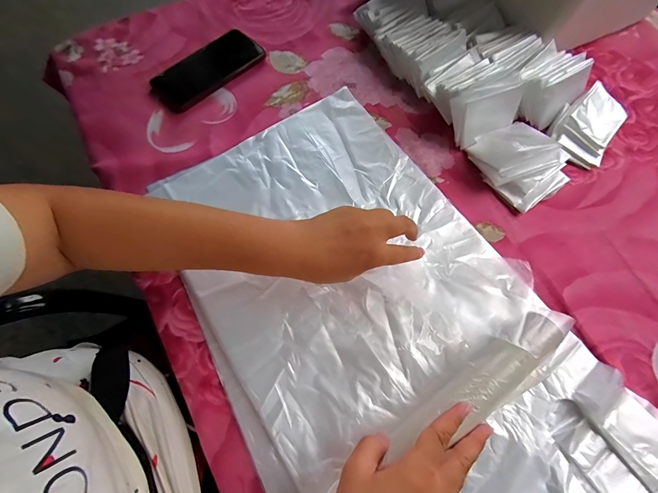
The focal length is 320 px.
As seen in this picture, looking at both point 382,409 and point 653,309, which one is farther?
point 653,309

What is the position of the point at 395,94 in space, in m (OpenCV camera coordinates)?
(0.098, -0.222, 0.464)

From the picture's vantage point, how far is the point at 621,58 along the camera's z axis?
498mm

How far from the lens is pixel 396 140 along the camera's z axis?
0.43 metres

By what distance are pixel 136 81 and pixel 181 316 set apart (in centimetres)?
36.1

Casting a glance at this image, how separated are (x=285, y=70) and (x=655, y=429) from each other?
604 mm

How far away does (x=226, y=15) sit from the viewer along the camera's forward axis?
1.694 feet

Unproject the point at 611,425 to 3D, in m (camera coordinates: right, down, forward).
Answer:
(0.266, 0.169, 0.299)

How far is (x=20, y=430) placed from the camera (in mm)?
183

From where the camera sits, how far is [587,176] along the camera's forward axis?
417 mm

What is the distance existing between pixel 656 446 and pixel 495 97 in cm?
39.5

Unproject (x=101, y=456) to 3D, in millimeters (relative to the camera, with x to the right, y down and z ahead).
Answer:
(-158, 146, 220)

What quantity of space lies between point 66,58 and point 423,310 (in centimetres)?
61.5

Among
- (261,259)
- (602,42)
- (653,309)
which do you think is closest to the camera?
(261,259)

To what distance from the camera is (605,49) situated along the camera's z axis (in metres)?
0.51

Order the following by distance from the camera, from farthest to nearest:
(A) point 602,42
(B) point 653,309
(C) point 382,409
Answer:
(A) point 602,42 → (B) point 653,309 → (C) point 382,409

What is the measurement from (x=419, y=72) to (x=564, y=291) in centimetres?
33.1

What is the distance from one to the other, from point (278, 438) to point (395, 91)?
0.47 metres

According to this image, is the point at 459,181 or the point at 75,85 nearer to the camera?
the point at 459,181

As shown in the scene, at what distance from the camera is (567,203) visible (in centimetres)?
40.3

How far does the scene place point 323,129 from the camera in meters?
0.43

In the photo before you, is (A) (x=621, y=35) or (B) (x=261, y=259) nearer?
(B) (x=261, y=259)

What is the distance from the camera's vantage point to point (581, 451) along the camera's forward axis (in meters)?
0.30
